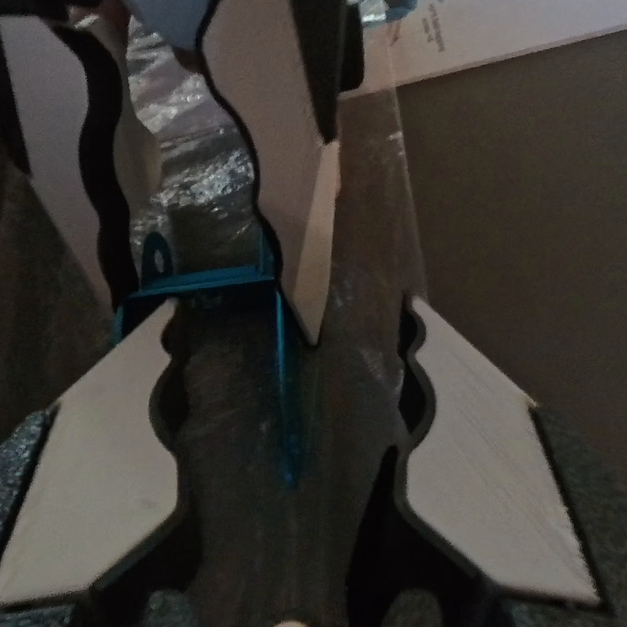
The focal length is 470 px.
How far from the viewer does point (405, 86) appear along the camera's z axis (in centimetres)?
20.0

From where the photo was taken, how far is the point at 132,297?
0.161 meters

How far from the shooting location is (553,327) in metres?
0.158

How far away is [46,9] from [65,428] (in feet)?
0.380

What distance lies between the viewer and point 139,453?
0.079 m

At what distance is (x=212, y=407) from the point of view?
0.545 ft

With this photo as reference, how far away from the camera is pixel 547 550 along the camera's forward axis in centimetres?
6.5

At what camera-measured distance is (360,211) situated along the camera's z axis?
184 millimetres

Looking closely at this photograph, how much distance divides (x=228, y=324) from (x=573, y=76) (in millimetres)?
159

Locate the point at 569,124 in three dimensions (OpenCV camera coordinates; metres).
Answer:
(0.092, -0.067, 0.182)

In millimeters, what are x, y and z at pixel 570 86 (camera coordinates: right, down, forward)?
(95, -83, 187)

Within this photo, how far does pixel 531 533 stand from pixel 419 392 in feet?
0.126

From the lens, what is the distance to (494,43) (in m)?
0.199

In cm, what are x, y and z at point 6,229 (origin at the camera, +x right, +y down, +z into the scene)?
(-13.8, -3.6, 20.9)

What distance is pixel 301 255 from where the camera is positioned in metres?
0.142
